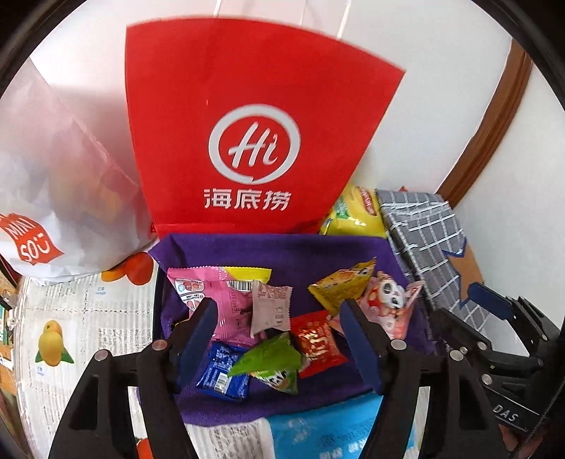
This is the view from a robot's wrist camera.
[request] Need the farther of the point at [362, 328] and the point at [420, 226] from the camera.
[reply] The point at [420, 226].
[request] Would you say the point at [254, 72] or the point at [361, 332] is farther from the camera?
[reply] The point at [254, 72].
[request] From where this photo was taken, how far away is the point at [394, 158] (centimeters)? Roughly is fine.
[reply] ~37cm.
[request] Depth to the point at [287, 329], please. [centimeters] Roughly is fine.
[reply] ~22cm.
